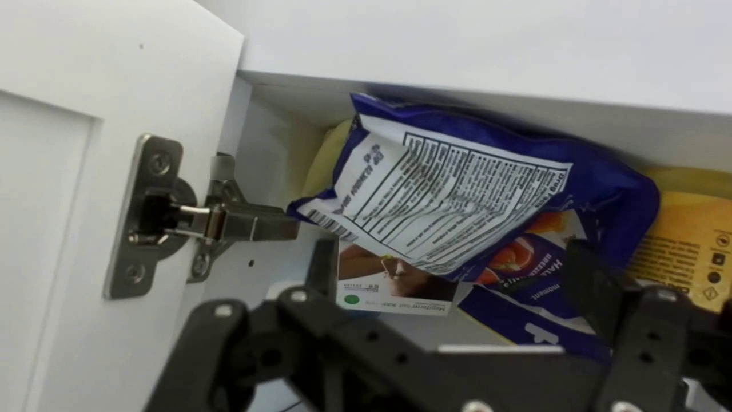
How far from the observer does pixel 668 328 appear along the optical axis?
0.094 metres

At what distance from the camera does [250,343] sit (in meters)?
0.109

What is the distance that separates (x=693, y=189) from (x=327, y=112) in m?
0.187

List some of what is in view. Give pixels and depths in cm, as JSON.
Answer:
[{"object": "yellow package", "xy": [687, 246], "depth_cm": 17.7}, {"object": "open cabinet door", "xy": [51, 171], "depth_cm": 13.6}, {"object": "white photo box", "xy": [394, 280], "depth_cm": 33.4}]

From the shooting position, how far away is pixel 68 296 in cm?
14.8

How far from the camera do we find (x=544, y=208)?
0.225 m

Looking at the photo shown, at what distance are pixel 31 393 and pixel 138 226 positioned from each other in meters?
0.066

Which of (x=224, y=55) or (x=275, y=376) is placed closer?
(x=275, y=376)

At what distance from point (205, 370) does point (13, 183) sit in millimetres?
94

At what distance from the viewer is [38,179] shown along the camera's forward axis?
13.3 centimetres

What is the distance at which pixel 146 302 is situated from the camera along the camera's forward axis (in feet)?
0.585

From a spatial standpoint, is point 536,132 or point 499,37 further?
point 536,132

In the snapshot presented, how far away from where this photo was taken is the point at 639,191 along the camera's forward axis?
193 mm

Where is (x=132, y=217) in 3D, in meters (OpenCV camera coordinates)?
(-0.092, 0.004, 0.163)

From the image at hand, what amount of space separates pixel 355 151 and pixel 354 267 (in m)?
0.147

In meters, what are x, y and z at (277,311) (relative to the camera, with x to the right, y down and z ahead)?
(-0.024, 0.028, 0.112)

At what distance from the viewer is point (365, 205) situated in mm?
207

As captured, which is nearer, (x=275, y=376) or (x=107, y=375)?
(x=275, y=376)
